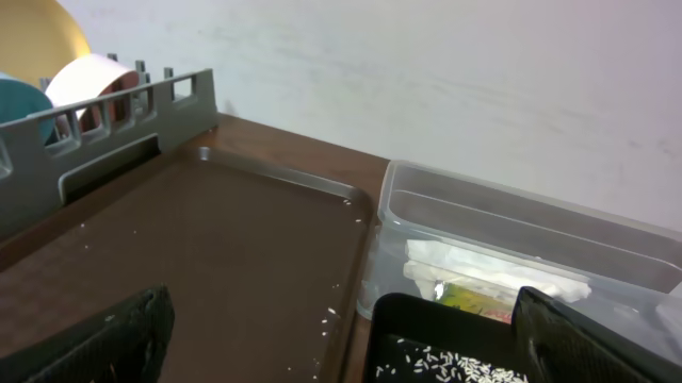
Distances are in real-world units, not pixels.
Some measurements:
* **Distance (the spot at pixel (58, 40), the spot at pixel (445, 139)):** 0.581 m
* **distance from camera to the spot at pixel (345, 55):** 0.563 m
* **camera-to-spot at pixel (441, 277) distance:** 0.334 m
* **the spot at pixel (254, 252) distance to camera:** 0.353 m
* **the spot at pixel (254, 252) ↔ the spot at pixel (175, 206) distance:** 0.116 m
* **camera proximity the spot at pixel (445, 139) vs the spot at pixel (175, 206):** the spot at pixel (175, 206)
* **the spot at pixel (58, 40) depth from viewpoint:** 0.459 m
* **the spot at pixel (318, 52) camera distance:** 0.572 m
